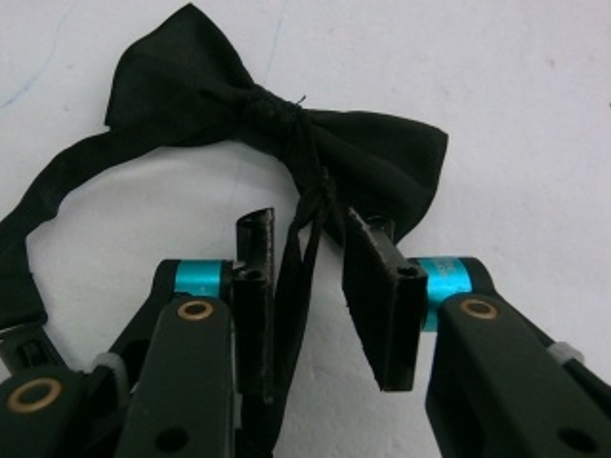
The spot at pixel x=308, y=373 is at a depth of 0.114 meters.
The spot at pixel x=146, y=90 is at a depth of 0.119 meters.
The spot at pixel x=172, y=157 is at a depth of 0.126 meters.
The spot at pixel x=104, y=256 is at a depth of 0.114 meters.
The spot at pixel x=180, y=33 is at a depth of 0.124 meters.
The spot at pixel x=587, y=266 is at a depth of 0.138 meters.
